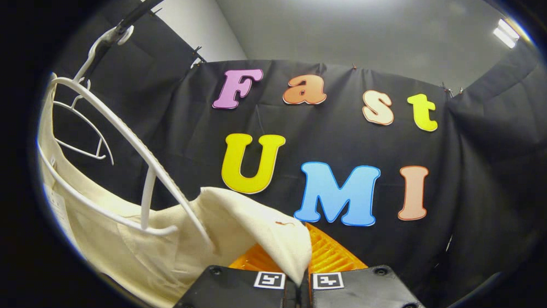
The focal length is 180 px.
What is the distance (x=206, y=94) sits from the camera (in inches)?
38.51

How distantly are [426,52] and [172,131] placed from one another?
251.3 centimetres

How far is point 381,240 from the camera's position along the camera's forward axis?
54.0cm

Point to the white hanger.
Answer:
(149, 190)

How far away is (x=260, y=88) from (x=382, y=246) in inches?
42.22

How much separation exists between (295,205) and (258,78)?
806mm

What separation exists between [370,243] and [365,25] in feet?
6.877

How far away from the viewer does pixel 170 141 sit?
0.896m

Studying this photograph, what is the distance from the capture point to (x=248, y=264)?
8.6 centimetres

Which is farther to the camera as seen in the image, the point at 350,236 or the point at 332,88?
the point at 332,88

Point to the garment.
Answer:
(254, 226)

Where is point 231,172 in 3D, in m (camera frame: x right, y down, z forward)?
(-0.187, 0.093, 0.759)

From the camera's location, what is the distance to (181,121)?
0.931 m

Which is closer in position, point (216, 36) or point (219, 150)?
point (219, 150)

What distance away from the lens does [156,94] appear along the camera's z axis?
37.65 inches

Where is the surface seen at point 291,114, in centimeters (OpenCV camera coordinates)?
(8.1, -21.2, 81.1)

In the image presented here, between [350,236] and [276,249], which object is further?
[350,236]

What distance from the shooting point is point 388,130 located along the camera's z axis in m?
0.679

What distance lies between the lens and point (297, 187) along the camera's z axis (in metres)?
0.688
